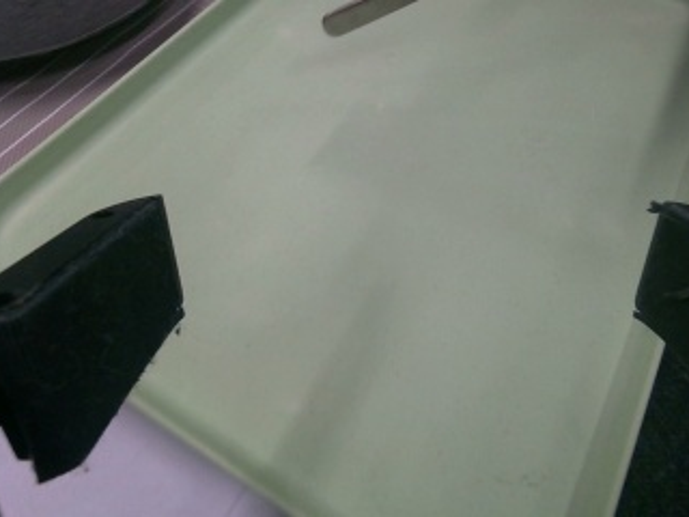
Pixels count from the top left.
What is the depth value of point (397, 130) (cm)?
Around 23.4cm
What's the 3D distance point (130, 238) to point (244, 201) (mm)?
Around 140mm
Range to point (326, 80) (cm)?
Around 24.6cm
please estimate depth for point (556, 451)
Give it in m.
Around 0.170m
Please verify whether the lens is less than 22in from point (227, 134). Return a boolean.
True
